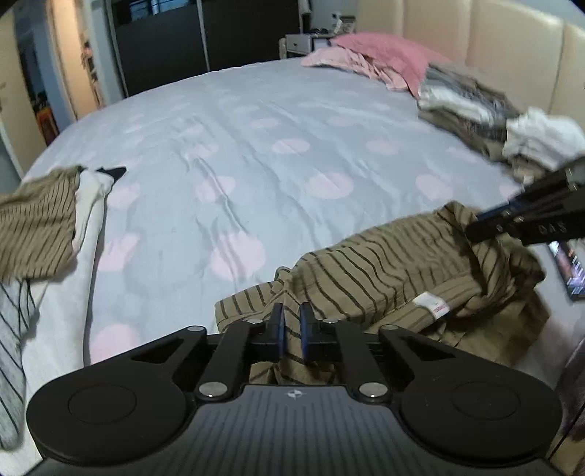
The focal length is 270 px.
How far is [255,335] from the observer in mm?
97

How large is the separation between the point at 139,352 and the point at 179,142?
22.87 inches

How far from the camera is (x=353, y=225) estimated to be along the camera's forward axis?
0.335 m

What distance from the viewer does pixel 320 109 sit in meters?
0.648

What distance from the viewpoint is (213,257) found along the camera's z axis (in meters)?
0.304

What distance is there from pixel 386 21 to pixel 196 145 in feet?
4.854

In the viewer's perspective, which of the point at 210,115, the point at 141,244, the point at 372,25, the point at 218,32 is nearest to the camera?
the point at 141,244

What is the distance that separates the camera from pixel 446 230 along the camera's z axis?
0.764 feet

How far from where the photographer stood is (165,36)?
1.538m

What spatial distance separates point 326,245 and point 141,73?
2.305 m

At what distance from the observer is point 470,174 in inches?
16.80

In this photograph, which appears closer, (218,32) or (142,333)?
(142,333)

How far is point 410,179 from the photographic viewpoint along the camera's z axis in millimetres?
411

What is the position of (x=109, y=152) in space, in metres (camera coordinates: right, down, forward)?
(-0.490, -0.235, 0.571)

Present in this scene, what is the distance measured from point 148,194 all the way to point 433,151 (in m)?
0.544

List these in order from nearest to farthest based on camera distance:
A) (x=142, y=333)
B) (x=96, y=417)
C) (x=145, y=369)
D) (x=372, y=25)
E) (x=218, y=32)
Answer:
(x=96, y=417), (x=145, y=369), (x=142, y=333), (x=372, y=25), (x=218, y=32)

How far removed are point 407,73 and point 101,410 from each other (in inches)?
42.95

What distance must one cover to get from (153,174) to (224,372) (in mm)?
488

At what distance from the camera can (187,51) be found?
67.05 inches

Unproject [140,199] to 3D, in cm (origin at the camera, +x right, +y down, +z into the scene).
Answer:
(-25.6, -7.1, 39.8)

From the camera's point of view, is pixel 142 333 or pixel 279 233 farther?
pixel 279 233

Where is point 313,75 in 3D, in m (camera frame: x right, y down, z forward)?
(0.074, -0.677, 0.965)
